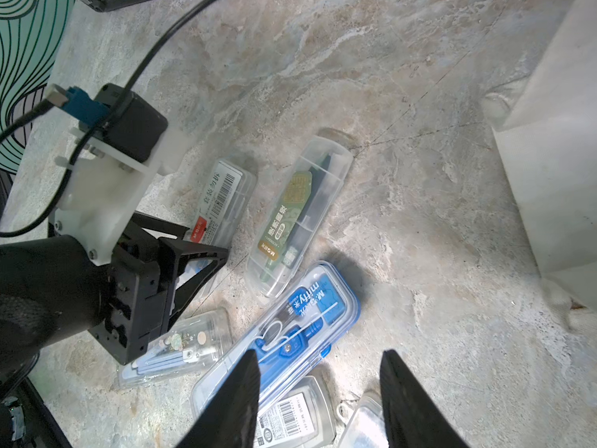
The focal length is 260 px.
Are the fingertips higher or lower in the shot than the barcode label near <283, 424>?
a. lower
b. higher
b.
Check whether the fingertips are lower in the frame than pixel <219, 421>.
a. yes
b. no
b.
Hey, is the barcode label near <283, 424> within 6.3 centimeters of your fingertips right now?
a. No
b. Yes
a.
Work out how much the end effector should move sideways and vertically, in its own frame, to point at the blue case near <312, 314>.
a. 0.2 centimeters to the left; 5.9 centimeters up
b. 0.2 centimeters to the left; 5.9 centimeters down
b.
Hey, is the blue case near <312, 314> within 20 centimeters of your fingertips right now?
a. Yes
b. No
a.
